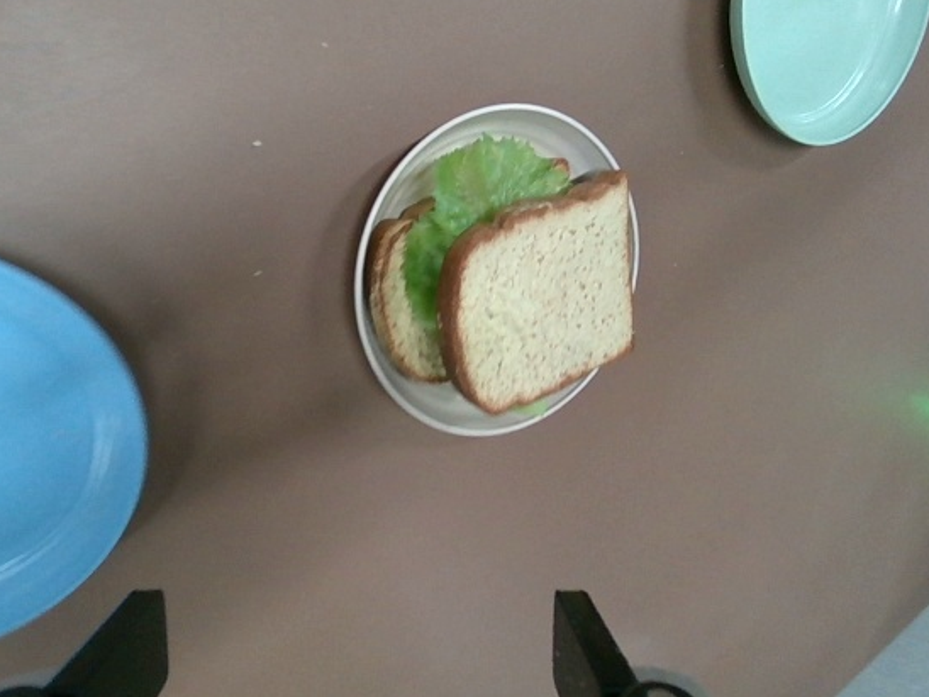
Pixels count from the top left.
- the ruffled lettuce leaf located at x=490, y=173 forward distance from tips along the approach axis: 8.4 inches
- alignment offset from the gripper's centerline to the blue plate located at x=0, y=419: 7.2 inches left; 0.7 inches up
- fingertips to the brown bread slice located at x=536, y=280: 9.3 inches
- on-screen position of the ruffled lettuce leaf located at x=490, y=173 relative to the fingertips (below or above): above
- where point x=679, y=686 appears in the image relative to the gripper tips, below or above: below
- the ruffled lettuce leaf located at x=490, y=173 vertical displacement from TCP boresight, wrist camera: 5.7 inches up
